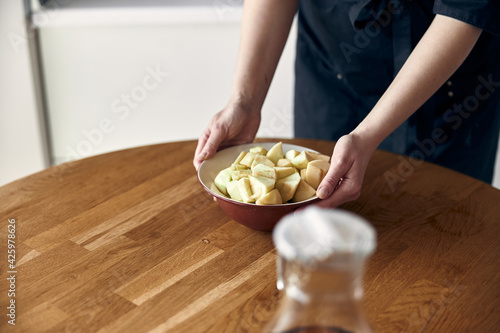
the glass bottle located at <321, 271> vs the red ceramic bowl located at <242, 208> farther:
The red ceramic bowl.
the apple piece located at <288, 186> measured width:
0.1 ft.
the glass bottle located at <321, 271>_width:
0.3 ft.
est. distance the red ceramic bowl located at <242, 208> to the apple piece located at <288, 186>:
0.3 ft.
